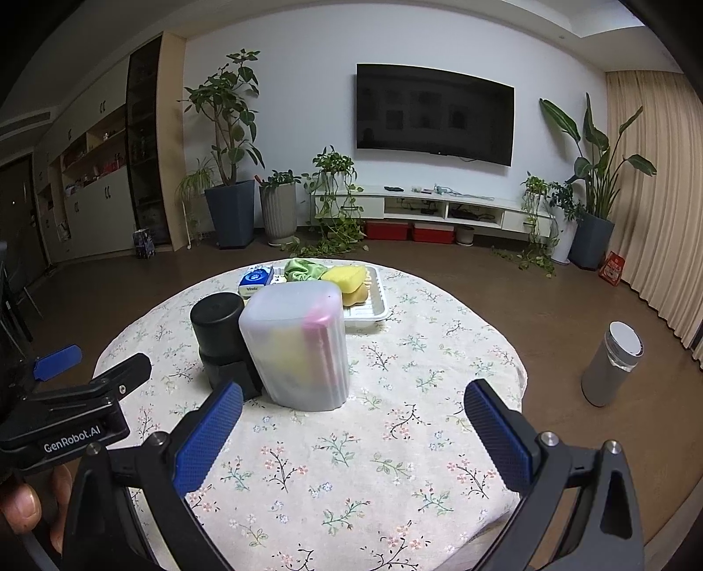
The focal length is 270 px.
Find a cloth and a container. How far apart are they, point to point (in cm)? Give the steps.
Cloth: at (303, 269), depth ≈ 47.1 cm
Container: at (299, 345), depth ≈ 25.0 cm
Difference across the image ≈ 10.8 cm
Depth difference = 47.1 - 25.0 = 22.1 cm
Straight-line distance = √(difference across the image² + depth difference²) = √(10.8² + 22.1²) = 24.6 cm
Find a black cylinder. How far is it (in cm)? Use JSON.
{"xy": [220, 338], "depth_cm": 26.8}
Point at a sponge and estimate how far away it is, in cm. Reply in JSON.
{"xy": [345, 278], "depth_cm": 45.6}
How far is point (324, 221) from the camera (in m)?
1.897
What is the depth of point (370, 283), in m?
0.528
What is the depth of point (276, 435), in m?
0.267
